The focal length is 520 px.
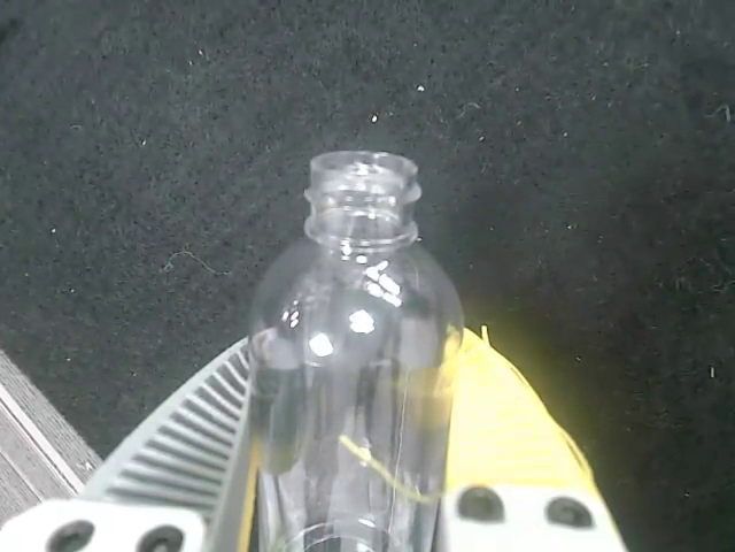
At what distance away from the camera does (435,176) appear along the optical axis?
0.153 m

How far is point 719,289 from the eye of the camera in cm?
14.7

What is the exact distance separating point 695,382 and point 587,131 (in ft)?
0.259

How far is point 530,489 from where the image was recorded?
0.259ft

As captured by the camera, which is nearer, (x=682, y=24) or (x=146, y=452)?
(x=146, y=452)

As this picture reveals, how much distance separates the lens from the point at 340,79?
15.2cm

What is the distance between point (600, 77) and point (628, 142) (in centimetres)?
1.9

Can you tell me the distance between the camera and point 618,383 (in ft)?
0.509

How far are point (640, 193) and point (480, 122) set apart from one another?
0.158 feet

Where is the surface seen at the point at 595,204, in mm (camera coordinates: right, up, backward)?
(68, 18, -148)

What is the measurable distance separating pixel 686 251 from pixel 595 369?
4.2cm

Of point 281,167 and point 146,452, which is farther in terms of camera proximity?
point 281,167

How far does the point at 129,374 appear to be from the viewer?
17.9 centimetres

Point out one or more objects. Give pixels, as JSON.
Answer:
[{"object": "held bottle", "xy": [356, 298]}]

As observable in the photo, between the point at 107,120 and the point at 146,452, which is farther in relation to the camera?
the point at 107,120

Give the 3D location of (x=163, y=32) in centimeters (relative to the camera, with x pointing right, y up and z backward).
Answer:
(-5.7, 7.1, -15.7)

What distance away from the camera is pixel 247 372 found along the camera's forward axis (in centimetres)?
11.2

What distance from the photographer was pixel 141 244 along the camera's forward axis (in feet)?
0.559
